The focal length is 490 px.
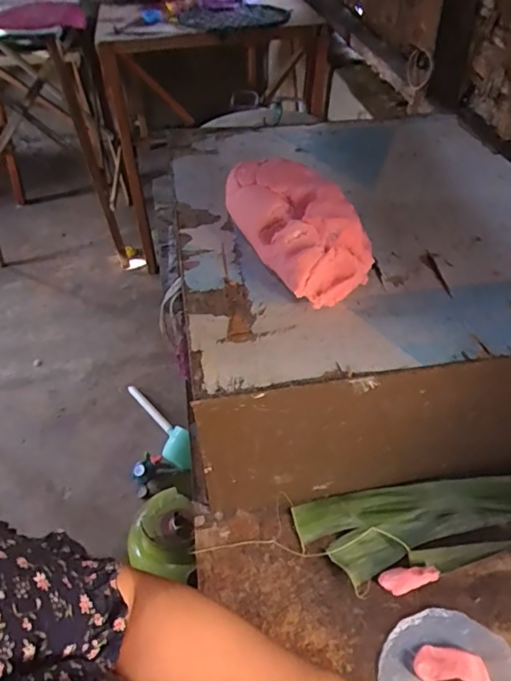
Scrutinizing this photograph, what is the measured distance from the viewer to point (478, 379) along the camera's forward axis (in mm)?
500

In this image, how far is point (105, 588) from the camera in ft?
1.006

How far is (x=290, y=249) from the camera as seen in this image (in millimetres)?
529

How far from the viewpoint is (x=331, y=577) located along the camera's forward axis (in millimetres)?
573

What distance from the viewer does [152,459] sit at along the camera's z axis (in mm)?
1486

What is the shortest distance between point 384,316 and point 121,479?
1182 millimetres

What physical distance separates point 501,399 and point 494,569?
20.8 cm

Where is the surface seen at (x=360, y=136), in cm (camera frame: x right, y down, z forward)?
(18.0, -35.1, 84.7)

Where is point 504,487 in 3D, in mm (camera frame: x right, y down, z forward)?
(320, 189, 633)

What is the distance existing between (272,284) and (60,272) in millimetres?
1816

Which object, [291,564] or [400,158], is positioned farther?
[400,158]

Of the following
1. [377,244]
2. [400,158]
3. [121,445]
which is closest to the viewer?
[377,244]

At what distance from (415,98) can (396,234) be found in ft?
2.537

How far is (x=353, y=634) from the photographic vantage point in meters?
0.531

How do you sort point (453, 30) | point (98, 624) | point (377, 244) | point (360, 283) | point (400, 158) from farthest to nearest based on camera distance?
point (453, 30) → point (400, 158) → point (377, 244) → point (360, 283) → point (98, 624)

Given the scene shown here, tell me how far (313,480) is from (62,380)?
1.423m

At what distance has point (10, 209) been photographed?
2300 mm

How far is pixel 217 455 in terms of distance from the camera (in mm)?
525

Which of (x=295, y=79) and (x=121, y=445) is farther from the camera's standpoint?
(x=295, y=79)

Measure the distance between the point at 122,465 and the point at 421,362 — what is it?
124.8 centimetres

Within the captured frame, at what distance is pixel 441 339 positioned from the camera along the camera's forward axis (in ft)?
1.636

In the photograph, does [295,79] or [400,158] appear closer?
[400,158]

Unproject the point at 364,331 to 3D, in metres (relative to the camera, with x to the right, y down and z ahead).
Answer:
(0.114, -0.009, 0.517)
